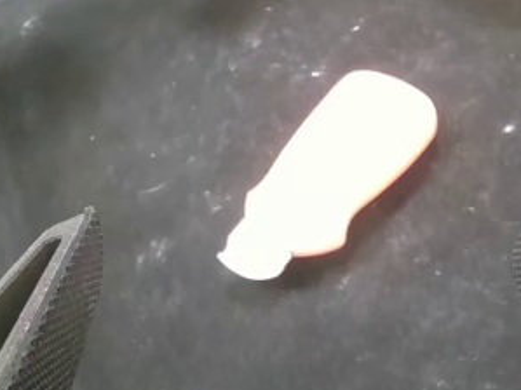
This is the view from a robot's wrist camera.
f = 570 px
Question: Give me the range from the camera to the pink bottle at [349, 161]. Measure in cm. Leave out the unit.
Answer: 25.8

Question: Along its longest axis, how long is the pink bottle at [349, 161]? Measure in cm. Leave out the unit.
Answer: 11.9

